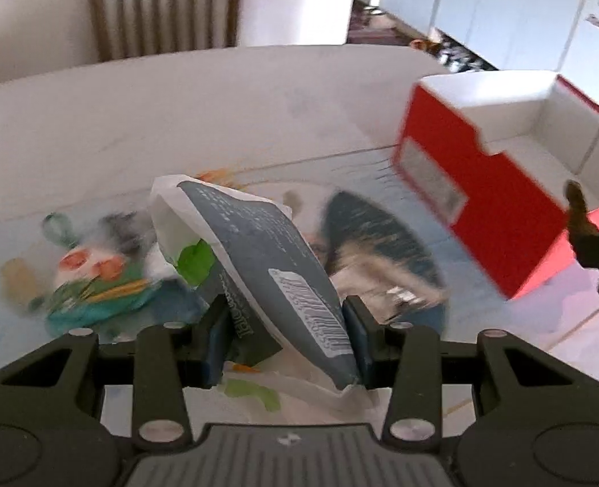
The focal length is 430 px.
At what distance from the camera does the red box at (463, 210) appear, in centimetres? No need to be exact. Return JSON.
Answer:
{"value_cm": 38}
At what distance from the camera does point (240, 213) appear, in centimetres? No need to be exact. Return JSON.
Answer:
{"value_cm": 13}
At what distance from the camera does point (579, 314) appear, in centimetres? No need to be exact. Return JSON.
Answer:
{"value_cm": 35}
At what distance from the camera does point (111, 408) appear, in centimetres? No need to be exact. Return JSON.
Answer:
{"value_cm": 26}
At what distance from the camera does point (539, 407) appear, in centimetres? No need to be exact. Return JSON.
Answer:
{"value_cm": 6}
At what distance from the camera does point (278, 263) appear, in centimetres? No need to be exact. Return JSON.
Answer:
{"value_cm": 12}
